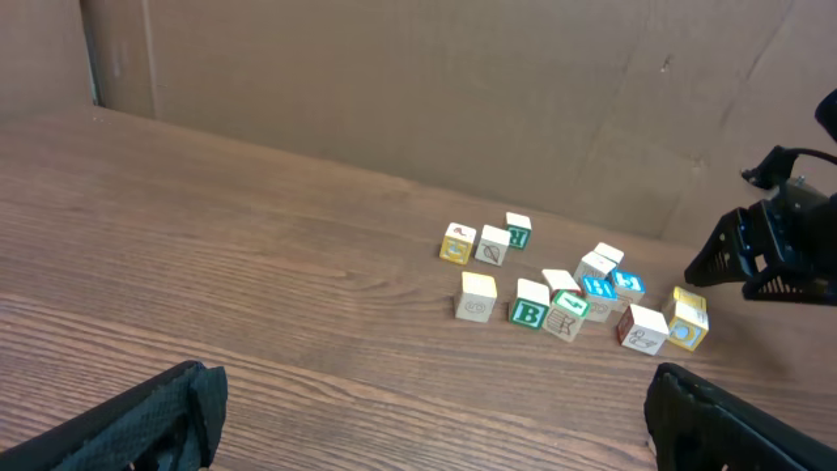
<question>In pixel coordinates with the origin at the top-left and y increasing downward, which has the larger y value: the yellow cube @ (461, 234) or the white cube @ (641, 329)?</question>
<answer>the white cube</answer>
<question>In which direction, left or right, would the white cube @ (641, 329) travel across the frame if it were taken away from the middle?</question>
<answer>right</answer>
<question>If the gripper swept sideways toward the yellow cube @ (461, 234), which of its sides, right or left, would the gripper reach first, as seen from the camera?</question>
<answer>left</answer>
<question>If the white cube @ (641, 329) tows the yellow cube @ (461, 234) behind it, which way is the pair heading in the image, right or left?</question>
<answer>right</answer>
